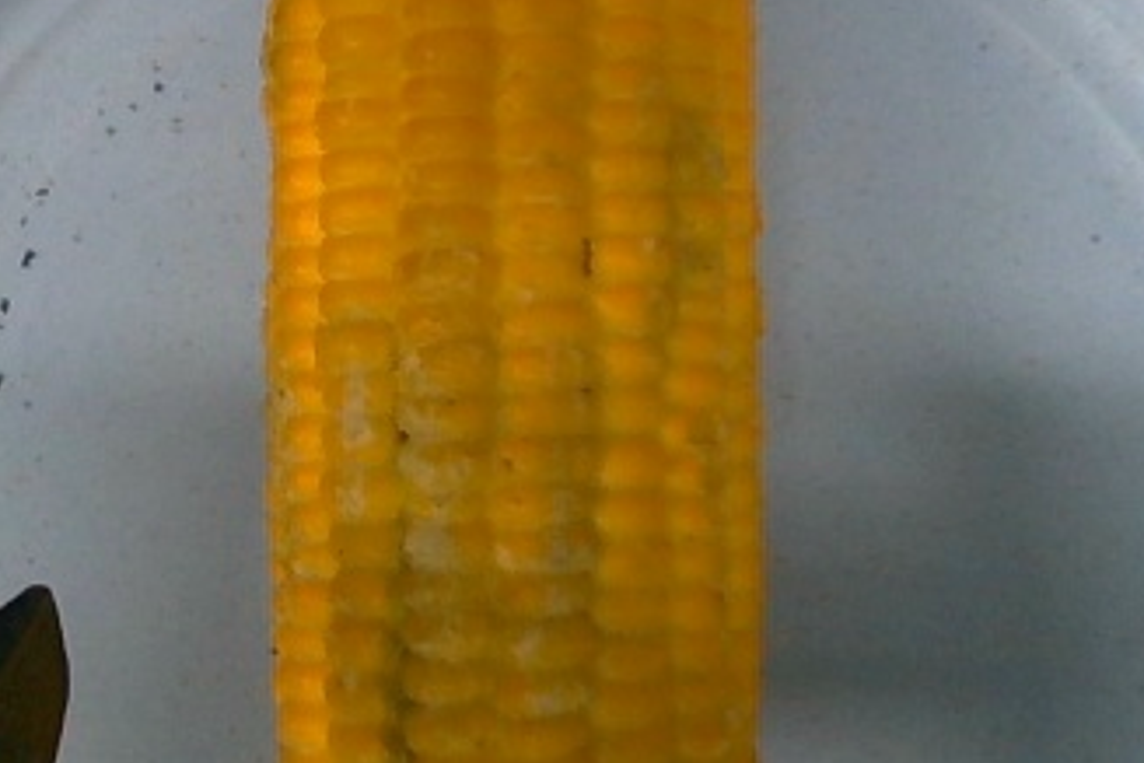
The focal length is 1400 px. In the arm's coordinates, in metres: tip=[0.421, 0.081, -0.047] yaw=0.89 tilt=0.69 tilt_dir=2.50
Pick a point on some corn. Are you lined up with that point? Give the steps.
Corn: at (509, 47)
Where the gripper would land if lowered straight down: (597, 613)
Offset right in the picture ≈ -0.008 m
Offset up in the picture ≈ 0.048 m
Picture right, in the arm's axes = (cos(yaw), sin(yaw)) = (cos(0.89), sin(0.89)) = (0.629, 0.777)
Picture up, in the arm's axes = (-sin(yaw), cos(yaw)) = (-0.777, 0.629)
Move = offset right · picture right + offset up · picture up = -0.008 · (0.629, 0.777) + 0.048 · (-0.777, 0.629) = (-0.042, 0.024) m
Goal = tip + move = (0.421, 0.081) + (-0.042, 0.024) = (0.379, 0.105) m
Length of the move = √((-0.042)² + 0.024²) = 0.048 m
Lined up (within 0.02 m)? 0.048 ≥ 0.02, so no
